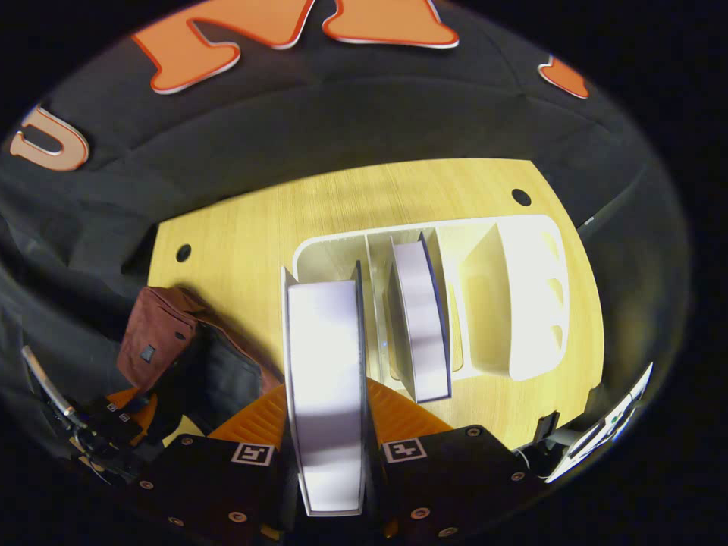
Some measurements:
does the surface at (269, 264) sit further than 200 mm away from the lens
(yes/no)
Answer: Yes
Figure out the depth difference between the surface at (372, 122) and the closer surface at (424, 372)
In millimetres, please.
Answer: 141 mm
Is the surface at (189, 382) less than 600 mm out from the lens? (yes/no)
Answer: Yes
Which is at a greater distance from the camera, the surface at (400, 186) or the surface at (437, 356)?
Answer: The surface at (400, 186)
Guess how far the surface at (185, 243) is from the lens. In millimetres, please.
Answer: 505 mm
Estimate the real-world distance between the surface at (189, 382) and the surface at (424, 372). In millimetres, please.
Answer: 451 mm
